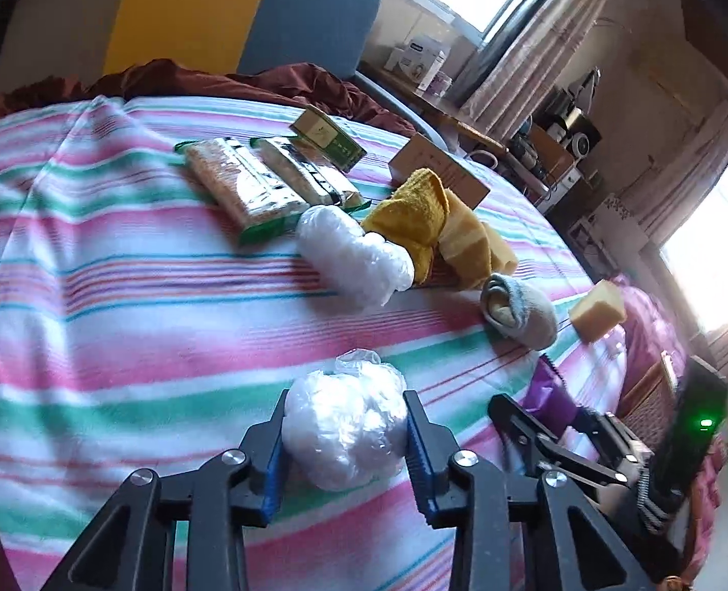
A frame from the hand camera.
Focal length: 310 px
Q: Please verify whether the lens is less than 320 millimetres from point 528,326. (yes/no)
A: Yes
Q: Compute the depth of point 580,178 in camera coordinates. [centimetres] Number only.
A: 207.7
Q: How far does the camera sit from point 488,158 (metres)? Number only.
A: 1.060
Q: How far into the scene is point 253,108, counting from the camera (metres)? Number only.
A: 0.312
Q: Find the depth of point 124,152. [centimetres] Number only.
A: 16.4
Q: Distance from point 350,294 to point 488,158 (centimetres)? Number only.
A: 114.3
